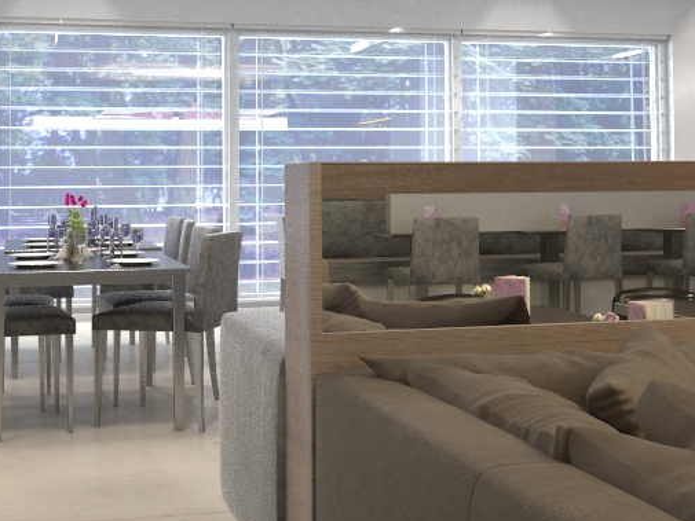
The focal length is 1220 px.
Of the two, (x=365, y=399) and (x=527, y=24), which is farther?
(x=527, y=24)

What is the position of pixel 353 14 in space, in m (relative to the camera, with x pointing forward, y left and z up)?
(8.92, -0.04, 1.83)

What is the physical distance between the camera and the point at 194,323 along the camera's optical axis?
4.82 metres

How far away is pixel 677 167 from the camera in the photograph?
2.49 m

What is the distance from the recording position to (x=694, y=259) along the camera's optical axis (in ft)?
8.25

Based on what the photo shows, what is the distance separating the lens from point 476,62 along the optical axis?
9383mm

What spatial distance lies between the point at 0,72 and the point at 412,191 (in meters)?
6.72

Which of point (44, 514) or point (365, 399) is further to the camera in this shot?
point (44, 514)

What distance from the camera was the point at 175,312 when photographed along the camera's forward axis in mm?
4789

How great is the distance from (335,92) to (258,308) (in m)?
1.71

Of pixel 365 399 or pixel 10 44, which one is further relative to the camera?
pixel 10 44

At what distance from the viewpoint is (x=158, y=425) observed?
494 centimetres

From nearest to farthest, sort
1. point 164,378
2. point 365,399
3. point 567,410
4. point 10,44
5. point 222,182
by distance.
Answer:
point 567,410, point 365,399, point 164,378, point 10,44, point 222,182

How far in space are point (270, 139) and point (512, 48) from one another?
2.08 meters

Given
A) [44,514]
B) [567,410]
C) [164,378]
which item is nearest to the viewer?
[567,410]

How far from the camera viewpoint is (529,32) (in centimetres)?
935

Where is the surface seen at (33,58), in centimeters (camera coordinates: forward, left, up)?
(851, 222, 143)

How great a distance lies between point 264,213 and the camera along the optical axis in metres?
9.01

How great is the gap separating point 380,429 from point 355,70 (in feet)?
24.4

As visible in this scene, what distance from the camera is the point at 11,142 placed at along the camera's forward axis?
8507 mm

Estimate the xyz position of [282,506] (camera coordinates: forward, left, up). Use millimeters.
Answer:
(2552, 132, -498)

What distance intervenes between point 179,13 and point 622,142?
146 inches

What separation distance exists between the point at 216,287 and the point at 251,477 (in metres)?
2.18
